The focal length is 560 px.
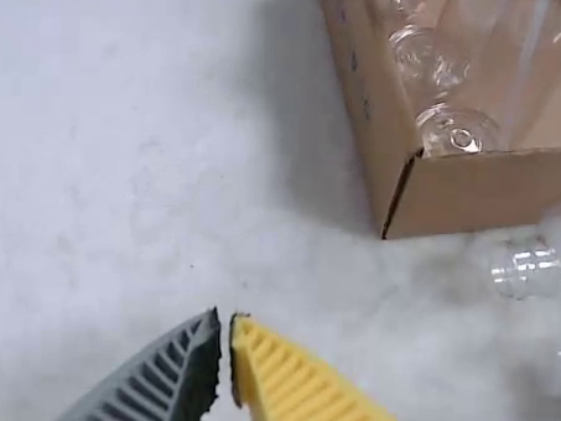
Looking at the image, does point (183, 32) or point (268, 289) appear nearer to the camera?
point (268, 289)

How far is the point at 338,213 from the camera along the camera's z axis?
204 millimetres

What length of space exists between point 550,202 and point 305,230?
8.4cm

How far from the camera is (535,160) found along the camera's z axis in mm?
168

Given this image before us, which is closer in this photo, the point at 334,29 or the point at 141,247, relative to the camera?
the point at 141,247

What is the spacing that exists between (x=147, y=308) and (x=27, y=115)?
99 mm

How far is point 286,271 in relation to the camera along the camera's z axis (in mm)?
192

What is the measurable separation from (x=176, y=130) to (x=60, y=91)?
53 millimetres

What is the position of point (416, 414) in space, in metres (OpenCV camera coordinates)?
(0.041, 0.062, 0.170)

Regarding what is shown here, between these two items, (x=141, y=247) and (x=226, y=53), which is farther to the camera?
(x=226, y=53)

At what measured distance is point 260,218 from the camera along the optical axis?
0.663 feet

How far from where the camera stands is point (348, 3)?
21.1 centimetres

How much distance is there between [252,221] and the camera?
0.660 feet

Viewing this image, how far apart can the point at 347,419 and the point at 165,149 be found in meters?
0.145

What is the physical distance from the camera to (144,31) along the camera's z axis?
0.812 feet

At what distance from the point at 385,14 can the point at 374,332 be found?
5.65 inches

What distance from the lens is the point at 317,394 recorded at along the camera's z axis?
0.102 m

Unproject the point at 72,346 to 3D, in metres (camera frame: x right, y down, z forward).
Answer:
(-0.066, 0.043, 0.176)

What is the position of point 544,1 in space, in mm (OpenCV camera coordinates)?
(70, -56, 153)

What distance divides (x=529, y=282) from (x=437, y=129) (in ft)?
0.213

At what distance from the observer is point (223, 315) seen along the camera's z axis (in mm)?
183
